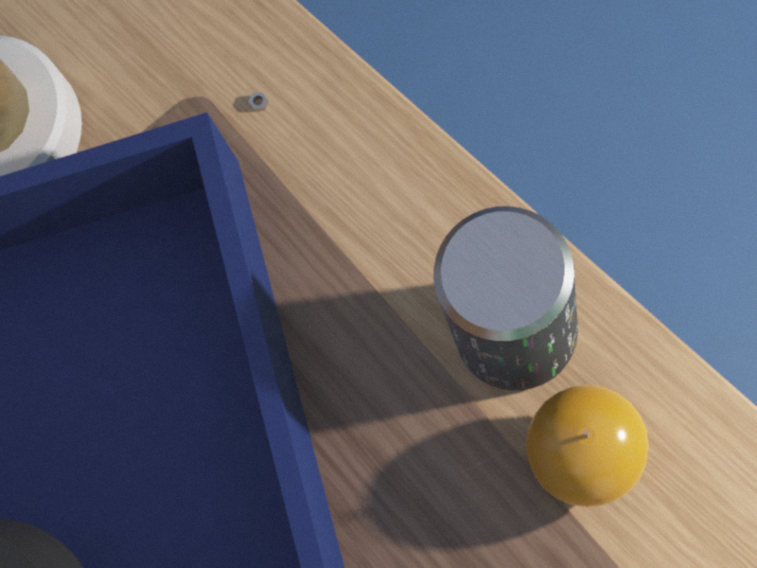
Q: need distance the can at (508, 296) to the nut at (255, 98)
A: Approx. 0.246 m.
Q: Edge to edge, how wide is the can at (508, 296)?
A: Approx. 0.063 m.
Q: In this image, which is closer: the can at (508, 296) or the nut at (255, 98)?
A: The can.
